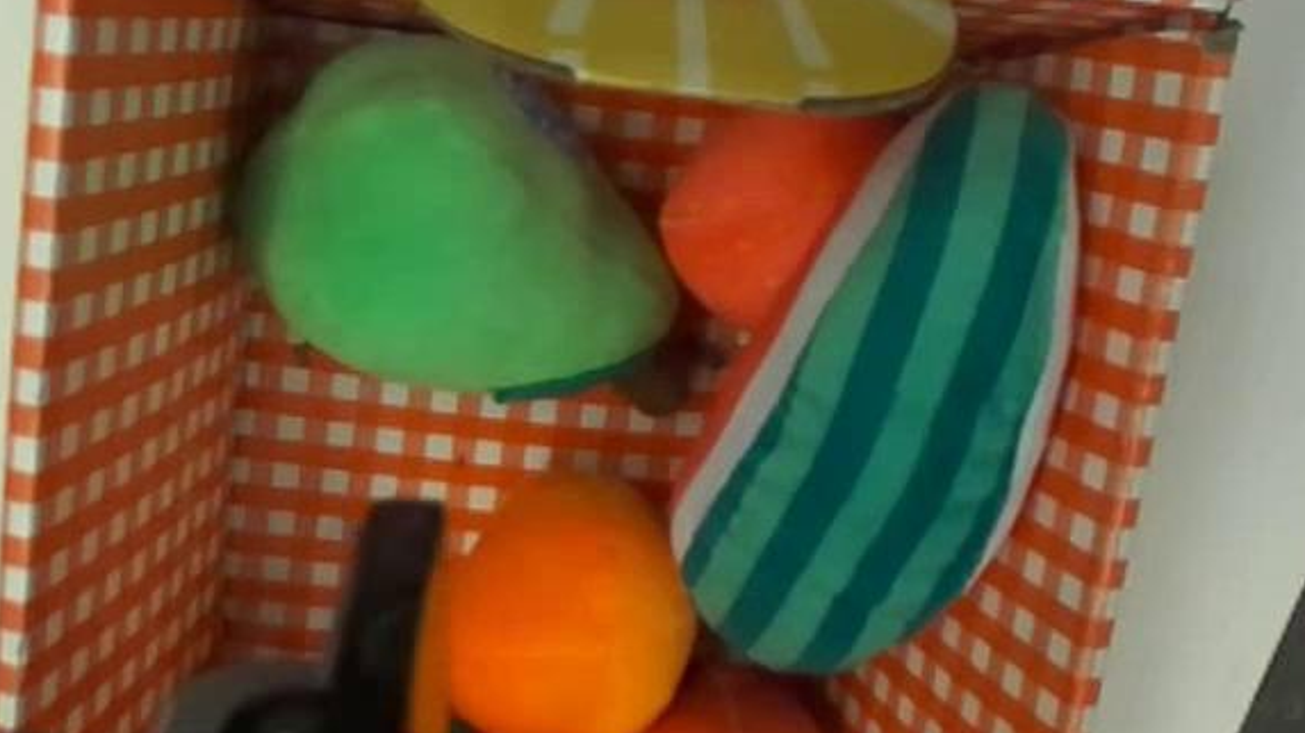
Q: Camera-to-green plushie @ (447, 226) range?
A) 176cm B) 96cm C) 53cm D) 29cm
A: D
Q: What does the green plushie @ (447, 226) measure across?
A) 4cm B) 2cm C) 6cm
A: C
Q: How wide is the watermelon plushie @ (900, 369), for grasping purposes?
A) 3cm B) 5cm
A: B
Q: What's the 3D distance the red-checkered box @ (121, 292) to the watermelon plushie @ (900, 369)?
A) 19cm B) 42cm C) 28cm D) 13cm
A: D
